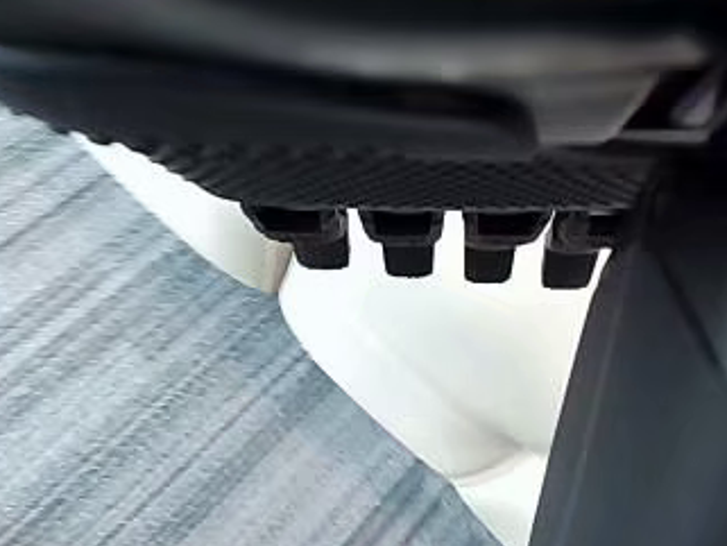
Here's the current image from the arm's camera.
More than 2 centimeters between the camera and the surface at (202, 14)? yes
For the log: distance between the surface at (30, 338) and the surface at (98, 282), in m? 0.075 meters
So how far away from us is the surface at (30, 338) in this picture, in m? 0.647 meters
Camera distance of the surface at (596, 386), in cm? 6.2 centimeters
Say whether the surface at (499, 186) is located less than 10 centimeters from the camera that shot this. yes
